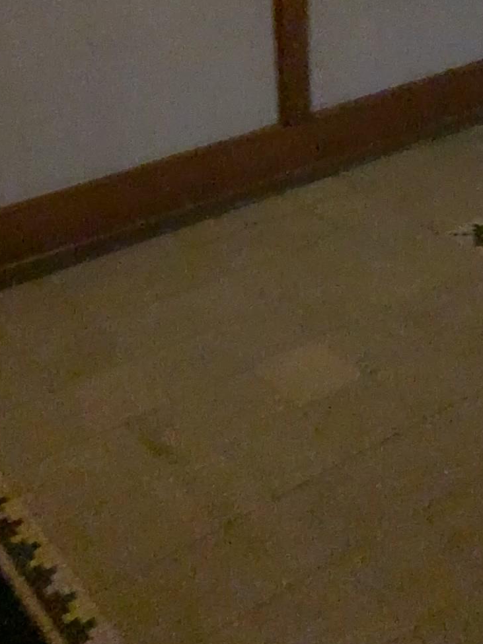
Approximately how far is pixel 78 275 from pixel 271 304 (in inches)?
22.1

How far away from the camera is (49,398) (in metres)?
2.46

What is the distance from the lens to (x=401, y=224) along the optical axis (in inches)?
121

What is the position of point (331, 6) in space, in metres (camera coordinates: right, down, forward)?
(0.27, -0.96, 3.14)

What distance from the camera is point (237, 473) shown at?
86.9 inches

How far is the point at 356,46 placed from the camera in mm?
3262

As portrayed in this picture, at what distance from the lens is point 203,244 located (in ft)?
9.95

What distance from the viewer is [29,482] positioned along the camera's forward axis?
2.23 meters

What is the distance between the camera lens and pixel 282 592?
1942 mm

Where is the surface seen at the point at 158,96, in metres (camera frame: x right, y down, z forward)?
(-0.24, -0.64, 2.96)

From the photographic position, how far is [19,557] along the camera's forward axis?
2043 millimetres

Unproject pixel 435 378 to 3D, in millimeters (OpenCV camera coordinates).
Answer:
(446, 131, 2440)

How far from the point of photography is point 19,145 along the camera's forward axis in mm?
2788
